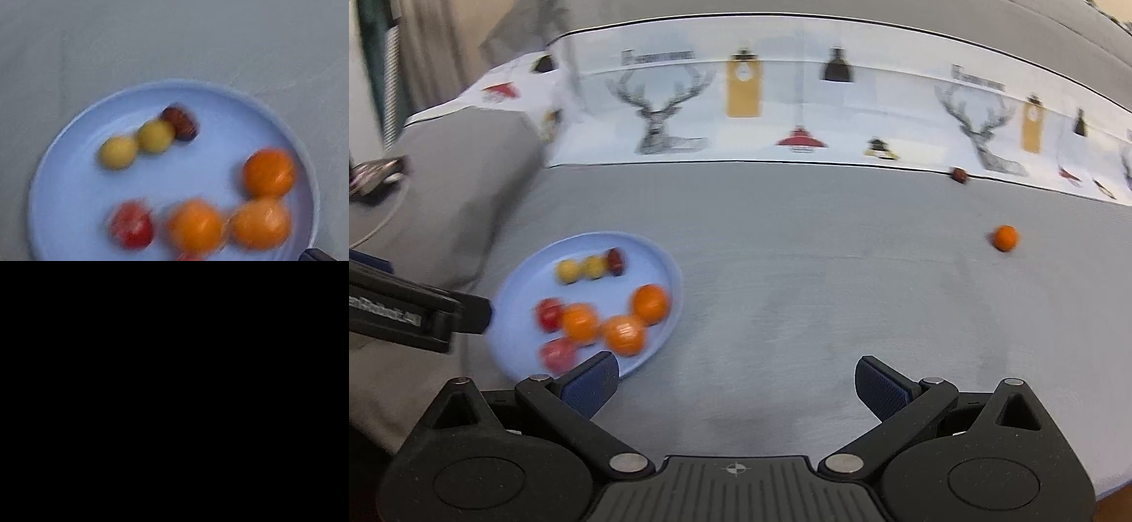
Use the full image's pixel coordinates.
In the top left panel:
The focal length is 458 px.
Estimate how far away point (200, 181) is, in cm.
33.4
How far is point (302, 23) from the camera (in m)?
0.425
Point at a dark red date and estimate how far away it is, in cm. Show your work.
Location: (179, 120)
Endpoints: (169, 106), (194, 139)
Apparent size = √((194 − 169)² + (139 − 106)²) = 41 px
Actual size ≈ 3.1 cm
Depth = focal length × actual size ÷ apparent size = 458 × 3.1 ÷ 41 = 34.6 cm
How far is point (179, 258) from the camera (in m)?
0.283
